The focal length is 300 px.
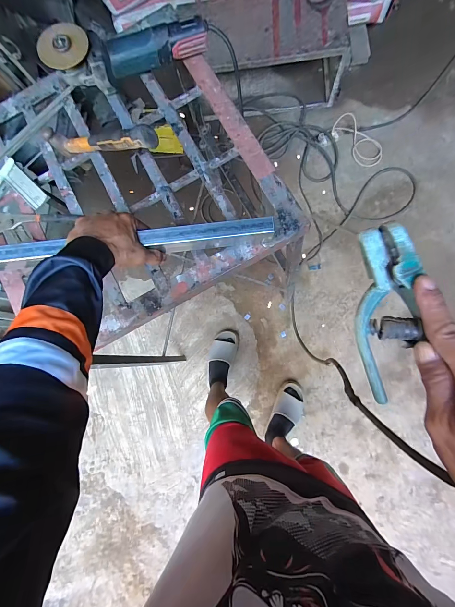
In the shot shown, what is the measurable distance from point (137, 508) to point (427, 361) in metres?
1.450

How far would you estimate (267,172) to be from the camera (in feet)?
1.685

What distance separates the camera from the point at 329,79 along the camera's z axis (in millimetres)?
1429

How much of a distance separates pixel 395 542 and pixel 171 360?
3.918 feet

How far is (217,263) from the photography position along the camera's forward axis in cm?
50.5

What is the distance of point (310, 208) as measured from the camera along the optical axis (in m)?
1.362

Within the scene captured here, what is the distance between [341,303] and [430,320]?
1141 millimetres

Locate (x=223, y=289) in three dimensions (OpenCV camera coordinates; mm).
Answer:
(-19, -63, 1364)

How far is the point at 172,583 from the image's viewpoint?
0.243 meters

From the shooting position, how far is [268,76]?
144.0 centimetres

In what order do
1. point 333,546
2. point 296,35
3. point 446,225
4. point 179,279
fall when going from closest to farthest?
point 333,546 < point 179,279 < point 296,35 < point 446,225

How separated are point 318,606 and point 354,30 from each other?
75.83 inches

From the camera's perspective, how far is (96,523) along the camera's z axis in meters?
1.274

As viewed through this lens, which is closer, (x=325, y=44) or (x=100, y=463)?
(x=325, y=44)

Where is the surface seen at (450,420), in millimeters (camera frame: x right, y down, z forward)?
(157, 82, 208)

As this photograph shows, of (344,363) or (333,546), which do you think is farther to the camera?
(344,363)

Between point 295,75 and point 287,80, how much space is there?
0.044 metres

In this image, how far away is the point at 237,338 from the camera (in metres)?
1.328

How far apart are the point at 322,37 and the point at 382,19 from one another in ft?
1.539

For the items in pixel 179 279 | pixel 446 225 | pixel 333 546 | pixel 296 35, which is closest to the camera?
pixel 333 546

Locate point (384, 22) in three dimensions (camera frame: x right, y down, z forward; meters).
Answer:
(0.742, -1.328, 1.399)

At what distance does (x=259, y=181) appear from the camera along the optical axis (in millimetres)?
512

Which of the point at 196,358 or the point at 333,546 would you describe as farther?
the point at 196,358
